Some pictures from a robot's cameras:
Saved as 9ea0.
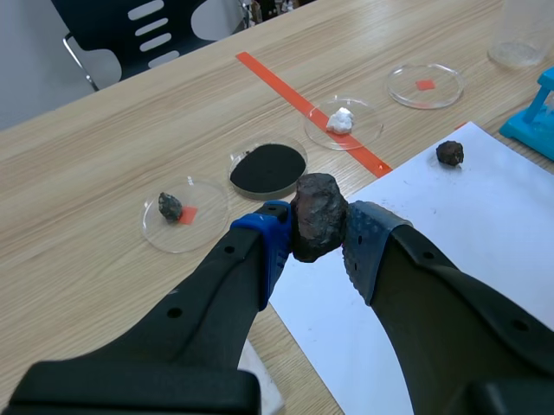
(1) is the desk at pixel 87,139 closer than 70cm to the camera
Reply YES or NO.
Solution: YES
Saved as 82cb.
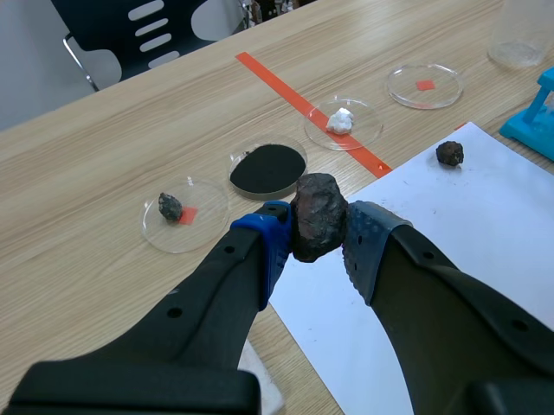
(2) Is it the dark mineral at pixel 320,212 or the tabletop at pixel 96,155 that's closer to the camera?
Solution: the dark mineral
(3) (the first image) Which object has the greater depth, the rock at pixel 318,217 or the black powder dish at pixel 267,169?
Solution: the black powder dish
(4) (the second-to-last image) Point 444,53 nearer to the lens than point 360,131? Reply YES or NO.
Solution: NO
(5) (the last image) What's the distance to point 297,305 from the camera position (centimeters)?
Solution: 28.0cm
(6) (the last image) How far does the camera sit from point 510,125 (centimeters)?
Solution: 35.8cm
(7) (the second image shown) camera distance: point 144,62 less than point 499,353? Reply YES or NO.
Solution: NO
